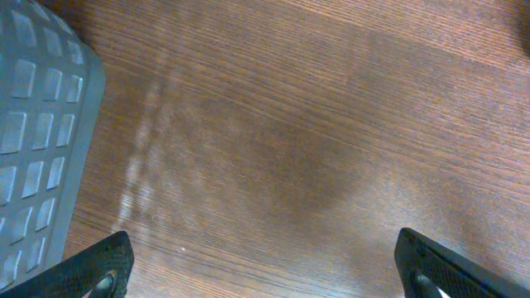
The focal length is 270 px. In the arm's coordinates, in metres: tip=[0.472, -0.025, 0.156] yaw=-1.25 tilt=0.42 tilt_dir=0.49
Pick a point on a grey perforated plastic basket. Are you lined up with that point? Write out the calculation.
Grey perforated plastic basket: at (52, 74)
Going straight down, the gripper lands at: (277, 178)
Gap right in the image ≈ -0.153 m
Gap up in the image ≈ 0.080 m
Image right, in the arm's axes = (cos(yaw), sin(yaw)) = (cos(-1.25), sin(-1.25)) = (0.315, -0.949)
Image up, in the arm's axes = (-sin(yaw), cos(yaw)) = (0.949, 0.315)
Move = gap right × image right + gap up × image up = -0.153 × (0.315, -0.949) + 0.080 × (0.949, 0.315) = (0.028, 0.170) m
Goal = tip + move = (0.472, -0.025) + (0.028, 0.170) = (0.500, 0.145) m
Length of the move = √(0.028² + 0.170²) = 0.172 m
Lined up (within 0.02 m)? 0.172 ≥ 0.02, so no
